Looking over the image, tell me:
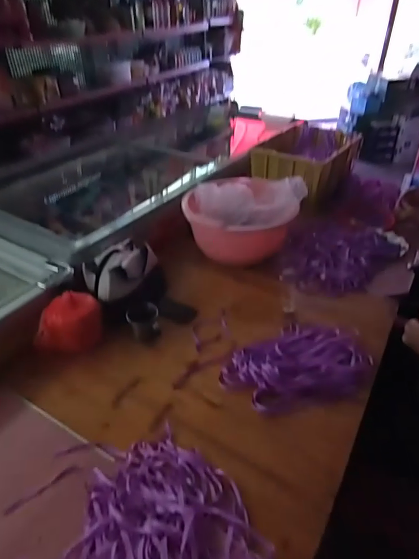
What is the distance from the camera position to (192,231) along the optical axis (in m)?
1.357

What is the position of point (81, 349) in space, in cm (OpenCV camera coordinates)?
(-32.6, 17.7, 99.3)

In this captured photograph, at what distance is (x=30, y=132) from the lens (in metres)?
2.493

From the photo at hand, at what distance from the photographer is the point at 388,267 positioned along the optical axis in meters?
1.351

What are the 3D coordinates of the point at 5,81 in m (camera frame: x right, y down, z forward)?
(-1.179, -1.149, 2.239)

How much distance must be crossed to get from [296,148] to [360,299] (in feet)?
3.332

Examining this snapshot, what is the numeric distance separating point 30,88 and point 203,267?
179.3 centimetres

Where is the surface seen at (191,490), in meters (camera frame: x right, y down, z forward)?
(-0.035, 0.405, 0.749)

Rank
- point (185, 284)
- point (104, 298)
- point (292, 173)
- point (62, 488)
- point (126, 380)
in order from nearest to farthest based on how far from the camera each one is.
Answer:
1. point (62, 488)
2. point (126, 380)
3. point (104, 298)
4. point (185, 284)
5. point (292, 173)

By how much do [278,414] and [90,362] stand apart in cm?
48.1

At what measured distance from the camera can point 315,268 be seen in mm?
1322

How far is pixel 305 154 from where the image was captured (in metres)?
1.917

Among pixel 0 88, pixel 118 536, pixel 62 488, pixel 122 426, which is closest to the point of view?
pixel 118 536

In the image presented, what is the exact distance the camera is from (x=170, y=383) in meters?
0.965

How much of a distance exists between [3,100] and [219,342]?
2.057m

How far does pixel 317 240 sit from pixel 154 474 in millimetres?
990

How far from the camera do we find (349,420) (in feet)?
2.713

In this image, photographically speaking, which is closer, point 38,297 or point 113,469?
point 113,469

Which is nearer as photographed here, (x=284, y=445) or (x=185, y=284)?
(x=284, y=445)

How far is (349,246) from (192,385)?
0.817 metres

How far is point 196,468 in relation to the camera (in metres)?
0.788

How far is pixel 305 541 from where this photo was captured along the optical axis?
2.235 feet
